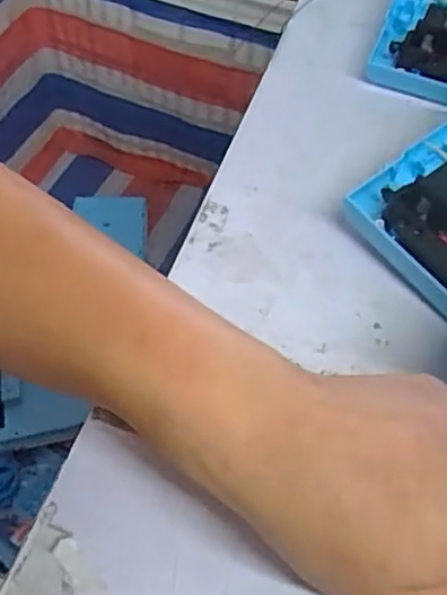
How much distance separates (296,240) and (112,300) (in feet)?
0.49

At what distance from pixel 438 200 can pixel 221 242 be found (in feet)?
0.37

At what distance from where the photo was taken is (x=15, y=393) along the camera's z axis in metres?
0.87

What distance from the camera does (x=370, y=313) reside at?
350 mm

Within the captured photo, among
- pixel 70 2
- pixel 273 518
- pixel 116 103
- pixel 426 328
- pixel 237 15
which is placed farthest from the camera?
pixel 116 103

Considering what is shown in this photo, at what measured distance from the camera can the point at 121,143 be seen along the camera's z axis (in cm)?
128.1

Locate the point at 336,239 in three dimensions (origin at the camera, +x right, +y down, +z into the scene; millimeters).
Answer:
(63, -33, 375)

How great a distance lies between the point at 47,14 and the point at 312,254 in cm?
93.0

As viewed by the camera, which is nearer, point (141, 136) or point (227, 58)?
point (227, 58)

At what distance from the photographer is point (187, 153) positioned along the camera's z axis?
122.5 centimetres

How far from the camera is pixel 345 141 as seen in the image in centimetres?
42.1

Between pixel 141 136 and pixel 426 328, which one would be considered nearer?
pixel 426 328

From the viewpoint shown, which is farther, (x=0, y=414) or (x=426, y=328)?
(x=0, y=414)

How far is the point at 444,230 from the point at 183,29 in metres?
0.80

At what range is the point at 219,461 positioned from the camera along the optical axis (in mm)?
226

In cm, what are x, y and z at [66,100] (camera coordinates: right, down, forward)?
(-30.2, -37.8, 124.6)

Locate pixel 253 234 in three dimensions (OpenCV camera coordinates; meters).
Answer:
(0.016, -0.035, 0.372)

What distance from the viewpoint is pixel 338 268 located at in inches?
14.36

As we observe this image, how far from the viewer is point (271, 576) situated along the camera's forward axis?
0.939 ft

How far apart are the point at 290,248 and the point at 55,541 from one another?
0.19 meters

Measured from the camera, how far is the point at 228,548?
291mm

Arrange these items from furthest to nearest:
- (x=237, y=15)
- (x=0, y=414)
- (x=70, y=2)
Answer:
1. (x=70, y=2)
2. (x=237, y=15)
3. (x=0, y=414)

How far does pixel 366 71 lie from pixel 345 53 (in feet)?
0.07
